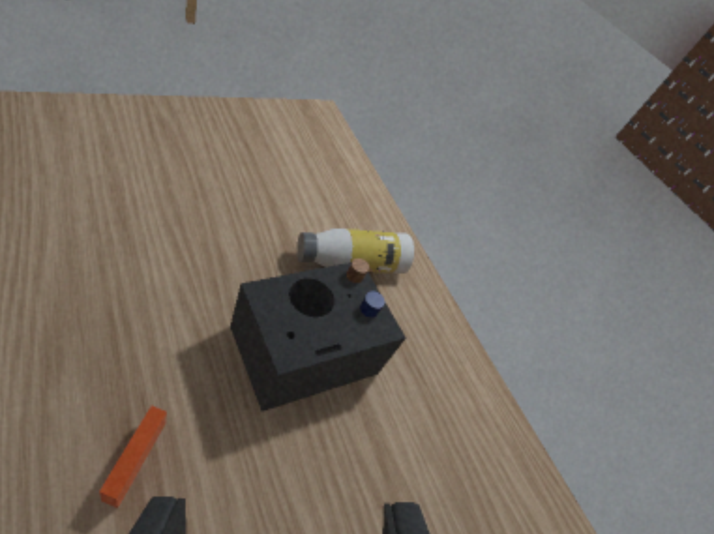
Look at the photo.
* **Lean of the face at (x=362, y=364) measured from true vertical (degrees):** 0
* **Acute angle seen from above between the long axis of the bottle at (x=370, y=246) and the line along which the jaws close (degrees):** 10
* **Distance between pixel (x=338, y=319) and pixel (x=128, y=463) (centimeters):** 18
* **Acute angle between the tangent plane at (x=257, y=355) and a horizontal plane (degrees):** 90
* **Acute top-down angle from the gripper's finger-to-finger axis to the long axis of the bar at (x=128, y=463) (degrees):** 73
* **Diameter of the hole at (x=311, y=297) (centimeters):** 4
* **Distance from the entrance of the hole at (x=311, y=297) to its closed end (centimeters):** 3
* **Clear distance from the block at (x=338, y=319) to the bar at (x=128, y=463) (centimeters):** 7
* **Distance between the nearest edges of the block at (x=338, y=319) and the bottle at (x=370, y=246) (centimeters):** 3
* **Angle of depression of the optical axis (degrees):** 46
